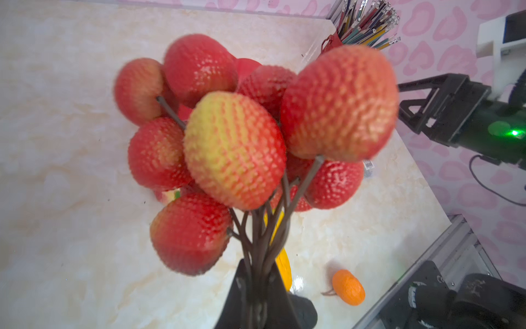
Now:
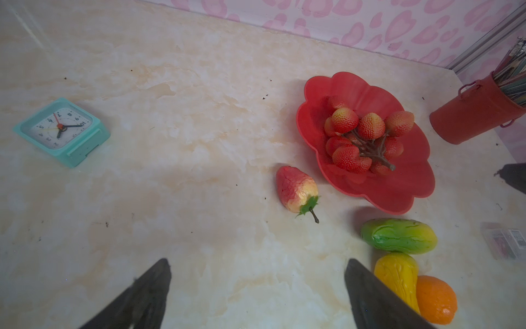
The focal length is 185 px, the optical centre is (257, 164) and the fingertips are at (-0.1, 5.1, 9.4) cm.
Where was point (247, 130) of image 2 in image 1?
[112, 137]
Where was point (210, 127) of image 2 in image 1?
[62, 146]
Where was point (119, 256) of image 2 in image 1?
out of view
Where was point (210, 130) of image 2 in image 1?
[63, 150]
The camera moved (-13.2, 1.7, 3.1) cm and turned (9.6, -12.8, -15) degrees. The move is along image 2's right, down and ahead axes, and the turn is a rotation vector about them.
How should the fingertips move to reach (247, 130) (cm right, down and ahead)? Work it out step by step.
Match in image 1: (112, 137)
Lens distortion: small
Corrected for the turn = (112, 137) rotated by (-9.6, 12.8, 15) degrees = (178, 143)
Shift in x = 178 − 247 = -69 px
Pixels from centre = 178 − 257 = -79 px
Depth = (focal length × move right − pixels from centre × move ahead) ÷ shift = (185 × (-13.2) − (-79) × 3.1) ÷ (-69) = (-2442 − (-244.9)) ÷ (-69) = -2197.1 ÷ (-69) = 31.8 cm
Right of the camera ≈ -1.7 cm
Down from the camera ≈ -5.4 cm
Offset = (right, down, depth) − fingertips = (-1.7, -5.4, 31.8) − (-0.1, 5.1, 9.4) = (-1.6, -10.5, 22.4) cm
Between the fingers? no
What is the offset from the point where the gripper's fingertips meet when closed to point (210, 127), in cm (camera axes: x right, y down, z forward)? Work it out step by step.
Match in image 1: (62, 146)
Lens distortion: small
Corrected for the turn = (62, 146) rotated by (-9.6, 12.8, 15) degrees = (141, 141)
Shift in x = 141 − 210 = -69 px
Pixels from centre = 141 − 257 = -116 px
Depth = (focal length × move right − pixels from centre × move ahead) ÷ shift = (185 × (-13.2) − (-116) × 3.1) ÷ (-69) = (-2442 − (-359.6)) ÷ (-69) = -2082.4 ÷ (-69) = 30.2 cm
Right of the camera ≈ -7.6 cm
Down from the camera ≈ -5.6 cm
Offset = (right, down, depth) − fingertips = (-7.6, -5.6, 30.2) − (-0.1, 5.1, 9.4) = (-7.5, -10.7, 20.8) cm
Between the fingers? no
